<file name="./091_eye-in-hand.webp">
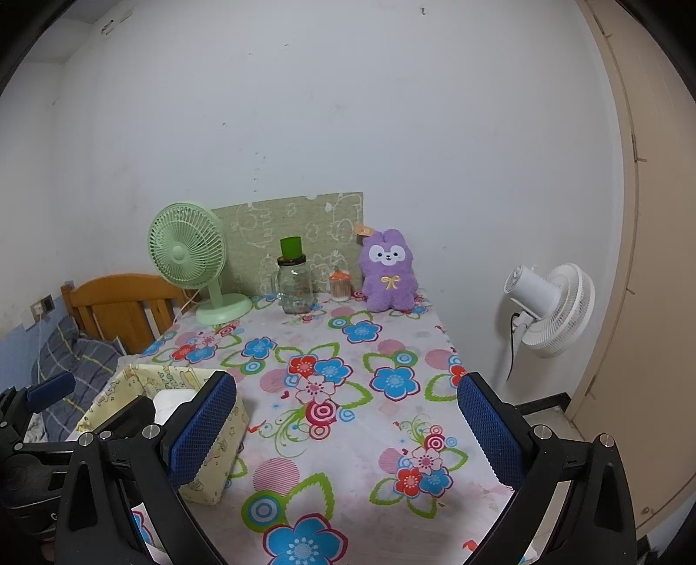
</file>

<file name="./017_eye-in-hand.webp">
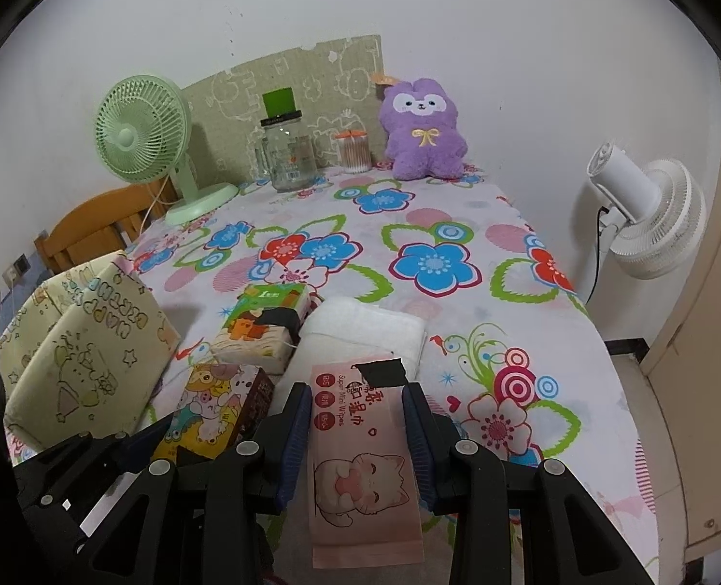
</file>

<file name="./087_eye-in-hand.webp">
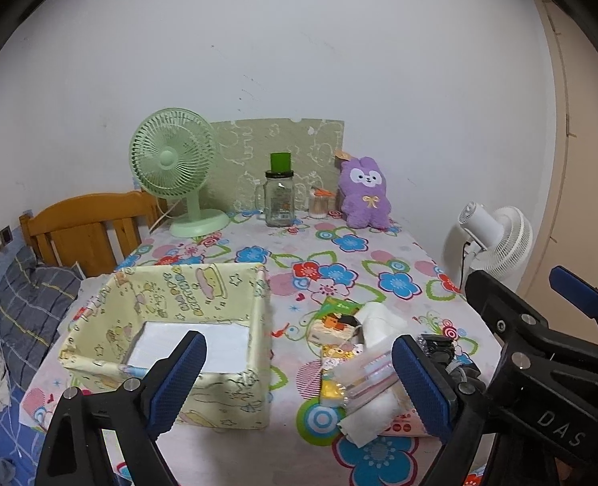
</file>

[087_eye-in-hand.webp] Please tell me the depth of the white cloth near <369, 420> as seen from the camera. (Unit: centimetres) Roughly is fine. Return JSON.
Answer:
{"estimate_cm": 17}
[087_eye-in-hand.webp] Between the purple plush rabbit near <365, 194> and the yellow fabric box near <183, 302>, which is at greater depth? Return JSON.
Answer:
{"estimate": "purple plush rabbit"}
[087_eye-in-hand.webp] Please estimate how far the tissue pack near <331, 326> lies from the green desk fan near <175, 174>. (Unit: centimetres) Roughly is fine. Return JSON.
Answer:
{"estimate_cm": 44}
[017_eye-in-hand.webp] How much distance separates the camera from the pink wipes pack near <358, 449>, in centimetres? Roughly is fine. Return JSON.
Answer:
{"estimate_cm": 10}
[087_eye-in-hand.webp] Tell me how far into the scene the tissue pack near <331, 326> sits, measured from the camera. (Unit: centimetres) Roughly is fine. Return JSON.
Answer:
{"estimate_cm": 28}
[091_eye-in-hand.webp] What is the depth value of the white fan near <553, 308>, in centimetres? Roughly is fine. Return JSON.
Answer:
{"estimate_cm": 57}
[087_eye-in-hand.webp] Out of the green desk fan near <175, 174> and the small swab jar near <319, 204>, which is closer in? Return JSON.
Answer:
{"estimate": "green desk fan"}
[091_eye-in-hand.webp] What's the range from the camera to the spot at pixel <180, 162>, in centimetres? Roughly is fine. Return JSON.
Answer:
{"estimate_cm": 64}
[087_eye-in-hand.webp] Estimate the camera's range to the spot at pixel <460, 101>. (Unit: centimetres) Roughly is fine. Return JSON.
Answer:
{"estimate_cm": 61}
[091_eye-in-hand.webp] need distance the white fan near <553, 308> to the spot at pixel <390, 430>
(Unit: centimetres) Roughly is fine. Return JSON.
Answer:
{"estimate_cm": 58}
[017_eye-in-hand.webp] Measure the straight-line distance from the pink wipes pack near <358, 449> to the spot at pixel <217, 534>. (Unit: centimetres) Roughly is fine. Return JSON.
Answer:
{"estimate_cm": 7}
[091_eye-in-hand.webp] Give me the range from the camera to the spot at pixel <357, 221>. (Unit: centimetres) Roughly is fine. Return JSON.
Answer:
{"estimate_cm": 72}
